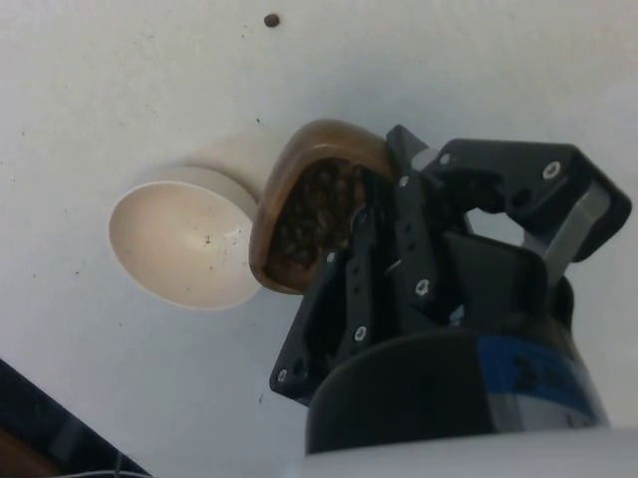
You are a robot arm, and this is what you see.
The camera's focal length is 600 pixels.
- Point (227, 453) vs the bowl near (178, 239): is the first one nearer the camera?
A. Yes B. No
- B. No
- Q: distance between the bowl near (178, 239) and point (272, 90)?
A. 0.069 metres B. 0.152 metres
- B. 0.152 metres
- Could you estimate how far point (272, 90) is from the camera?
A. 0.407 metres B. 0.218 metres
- A. 0.407 metres
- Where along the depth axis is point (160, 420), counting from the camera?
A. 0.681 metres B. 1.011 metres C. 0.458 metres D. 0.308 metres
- A. 0.681 metres
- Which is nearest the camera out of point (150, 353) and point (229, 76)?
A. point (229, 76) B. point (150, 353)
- A. point (229, 76)
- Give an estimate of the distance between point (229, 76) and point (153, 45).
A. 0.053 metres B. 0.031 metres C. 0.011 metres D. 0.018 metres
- A. 0.053 metres
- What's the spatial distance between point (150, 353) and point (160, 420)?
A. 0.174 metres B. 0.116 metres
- B. 0.116 metres
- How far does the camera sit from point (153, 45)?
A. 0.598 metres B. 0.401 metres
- B. 0.401 metres
